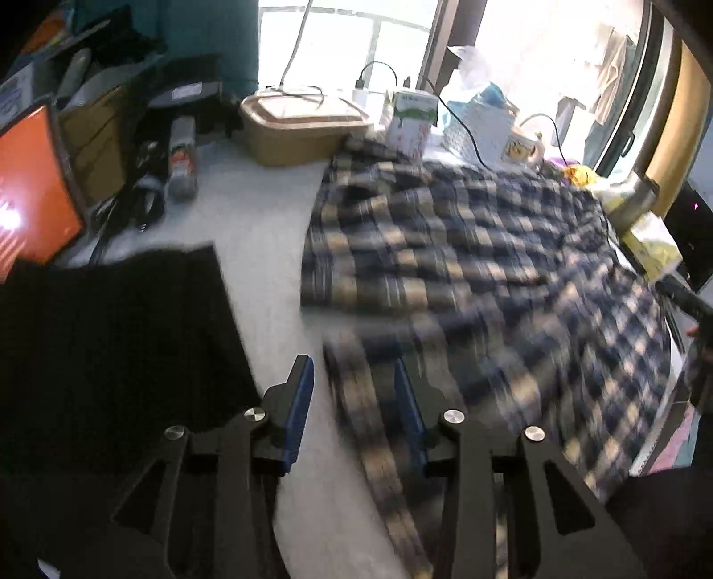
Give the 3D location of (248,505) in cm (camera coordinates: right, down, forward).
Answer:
(-2.3, 4.8, 4.5)

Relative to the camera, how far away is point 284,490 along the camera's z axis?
0.12m

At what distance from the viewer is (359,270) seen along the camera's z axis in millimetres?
206

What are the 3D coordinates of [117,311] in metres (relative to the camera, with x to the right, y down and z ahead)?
(-0.173, 0.013, 0.147)

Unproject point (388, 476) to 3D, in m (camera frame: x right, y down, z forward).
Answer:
(0.020, 0.098, 0.123)

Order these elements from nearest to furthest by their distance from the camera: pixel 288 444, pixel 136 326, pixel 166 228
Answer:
1. pixel 288 444
2. pixel 136 326
3. pixel 166 228

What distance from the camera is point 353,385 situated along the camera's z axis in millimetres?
150

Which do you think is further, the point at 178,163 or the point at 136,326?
the point at 178,163

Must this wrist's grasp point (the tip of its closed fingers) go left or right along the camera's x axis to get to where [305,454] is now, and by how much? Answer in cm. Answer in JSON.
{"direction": "left", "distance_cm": 2.5}

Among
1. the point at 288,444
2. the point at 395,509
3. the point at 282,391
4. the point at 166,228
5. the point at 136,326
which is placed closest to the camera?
the point at 288,444

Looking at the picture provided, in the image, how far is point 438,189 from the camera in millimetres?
278

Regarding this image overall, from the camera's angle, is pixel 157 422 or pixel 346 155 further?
pixel 346 155

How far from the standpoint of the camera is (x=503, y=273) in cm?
21.9

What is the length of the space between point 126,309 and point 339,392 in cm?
16.4

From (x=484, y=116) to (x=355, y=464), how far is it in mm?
487

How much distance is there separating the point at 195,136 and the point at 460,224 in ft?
1.01

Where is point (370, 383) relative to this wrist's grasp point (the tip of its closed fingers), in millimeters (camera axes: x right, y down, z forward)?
(11, 16, 20)

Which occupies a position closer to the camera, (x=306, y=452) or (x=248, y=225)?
(x=306, y=452)

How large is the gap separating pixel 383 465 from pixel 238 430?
92 millimetres

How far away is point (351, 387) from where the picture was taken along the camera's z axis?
0.489 feet

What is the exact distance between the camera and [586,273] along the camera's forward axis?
0.751 feet

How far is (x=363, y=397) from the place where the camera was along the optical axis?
146 millimetres

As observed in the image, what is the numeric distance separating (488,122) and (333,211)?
1.107 feet

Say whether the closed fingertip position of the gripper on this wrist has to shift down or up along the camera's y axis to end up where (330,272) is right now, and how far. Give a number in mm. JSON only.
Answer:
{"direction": "up", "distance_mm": 51}

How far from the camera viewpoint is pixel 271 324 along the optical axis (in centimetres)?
17.5

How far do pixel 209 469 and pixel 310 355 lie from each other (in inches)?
4.23

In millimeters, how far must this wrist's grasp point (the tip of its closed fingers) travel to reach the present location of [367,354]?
29
